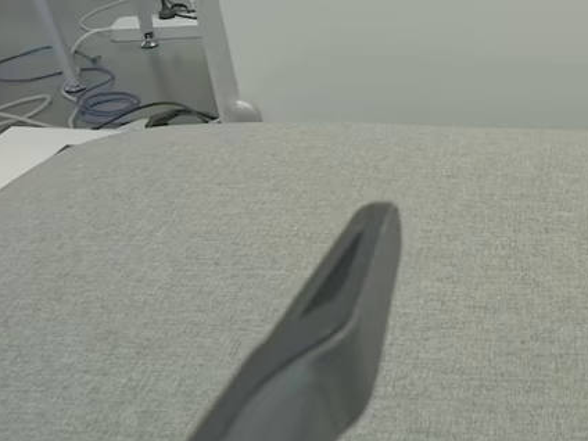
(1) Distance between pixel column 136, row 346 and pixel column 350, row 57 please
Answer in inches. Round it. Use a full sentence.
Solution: Taking depth into account, pixel column 136, row 346 and pixel column 350, row 57 are 19 inches apart.
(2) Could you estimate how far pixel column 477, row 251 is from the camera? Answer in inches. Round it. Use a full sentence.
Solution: From where the picture was taken, pixel column 477, row 251 is about 14 inches away.
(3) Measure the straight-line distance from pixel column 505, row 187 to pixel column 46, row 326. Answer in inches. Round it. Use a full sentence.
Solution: In the real scene, pixel column 505, row 187 and pixel column 46, row 326 are separated by 10 inches, point to point.
